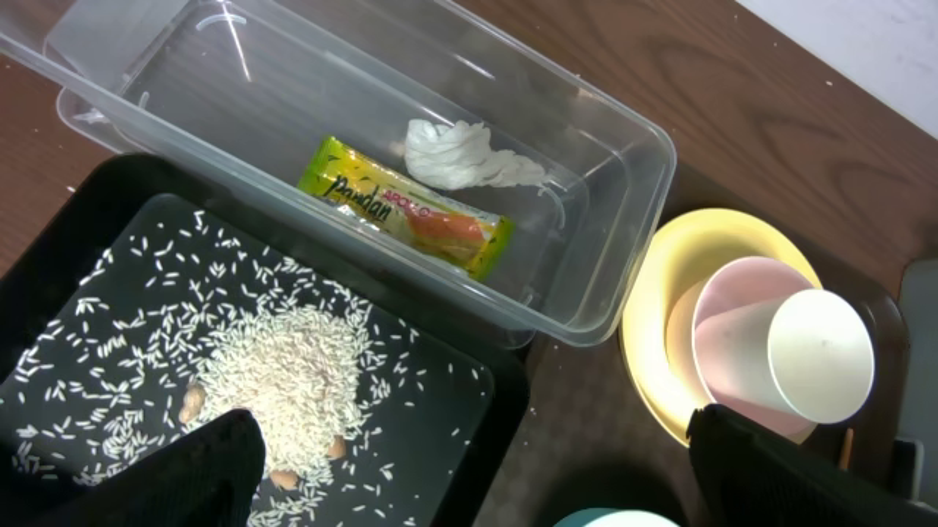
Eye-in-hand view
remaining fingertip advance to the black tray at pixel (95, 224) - 18.0 centimetres
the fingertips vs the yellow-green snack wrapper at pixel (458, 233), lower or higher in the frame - lower
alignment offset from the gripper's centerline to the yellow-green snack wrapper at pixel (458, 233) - left by 1.0 centimetres, then down by 4.6 centimetres
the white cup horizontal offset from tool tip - right by 18.1 centimetres
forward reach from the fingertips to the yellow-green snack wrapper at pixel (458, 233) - 21.7 centimetres
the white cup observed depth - 27.3 centimetres
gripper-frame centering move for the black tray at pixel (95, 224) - left by 21.5 centimetres, then down by 2.6 centimetres
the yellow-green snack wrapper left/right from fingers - left by 1.0 centimetres
